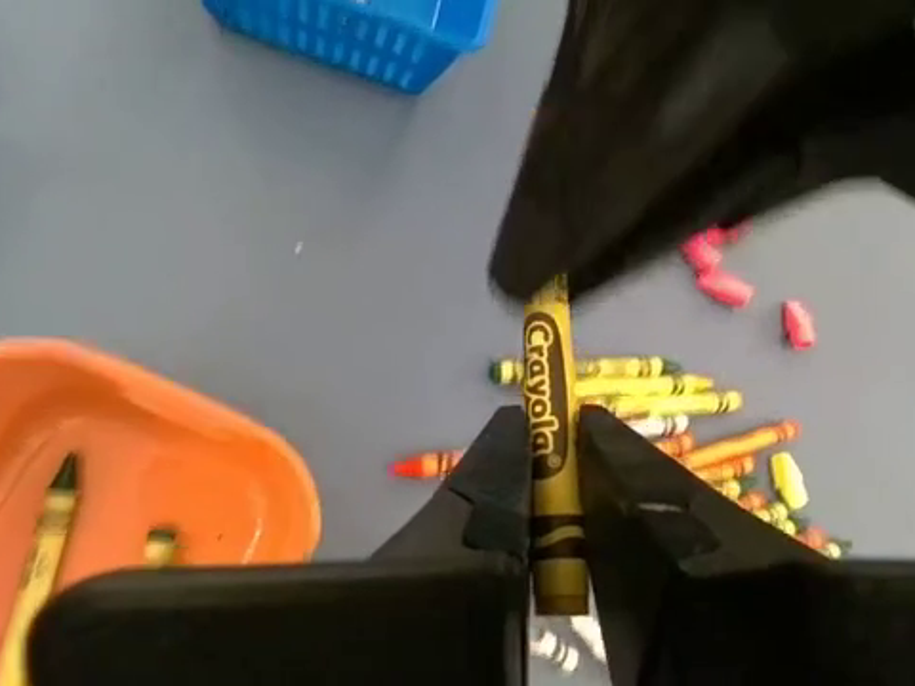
Operator: Closer to the gripper's fingertips: the orange tray located at (29, 399) or the yellow-green crayon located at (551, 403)?
Robot: The yellow-green crayon
Operator: Does the blue basket located at (393, 40) have to move farther from or closer to the camera to get to the yellow-green crayon?
Robot: Closer
Operator: The orange tray located at (29, 399) stays where it is. Does the blue basket located at (393, 40) need to move up or down in the image to get there?
Robot: Down
